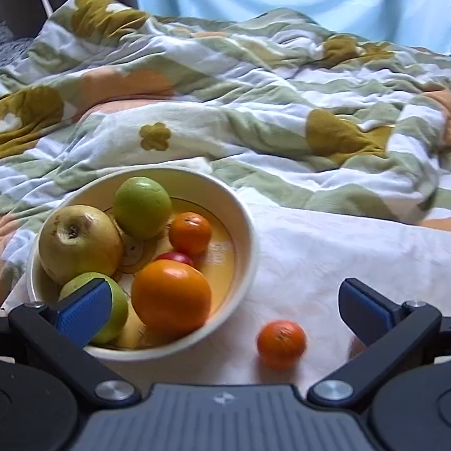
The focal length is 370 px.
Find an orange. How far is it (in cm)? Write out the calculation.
Location: (171, 296)
Edge pixels: (131, 288), (209, 307)
Size in pixels = sqrt((209 - 131)^2 + (307 - 288)^2) = 80 px
True size: about 5.4 cm
Depth = focal length * true size / size in pixels = 370 * 5.4 / 80 = 25.0 cm
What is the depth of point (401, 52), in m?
0.95
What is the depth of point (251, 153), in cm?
69.9
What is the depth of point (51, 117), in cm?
84.6
